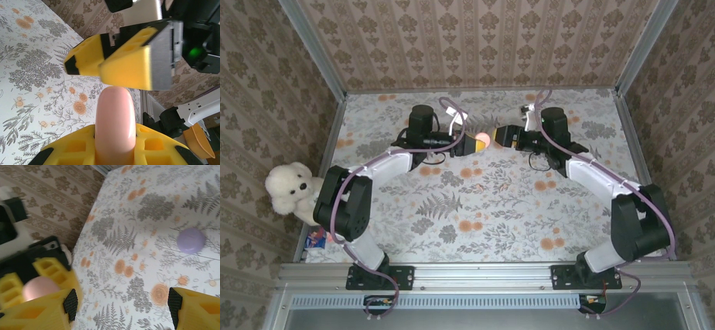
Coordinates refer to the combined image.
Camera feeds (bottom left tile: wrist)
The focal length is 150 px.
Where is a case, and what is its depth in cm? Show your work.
Location: (37, 289)
Opposite edges: (22, 292), (54, 282)
Span in the image = sqrt((54 - 22)**2 + (292 - 282)**2) = 34 px
Physical span ~ 2.3 cm
Distance = focal length * physical span / span in the image = 150 * 2.3 / 34 = 10.1 cm
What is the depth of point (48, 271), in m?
0.141
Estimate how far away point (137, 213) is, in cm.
43.8
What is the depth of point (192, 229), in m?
0.271
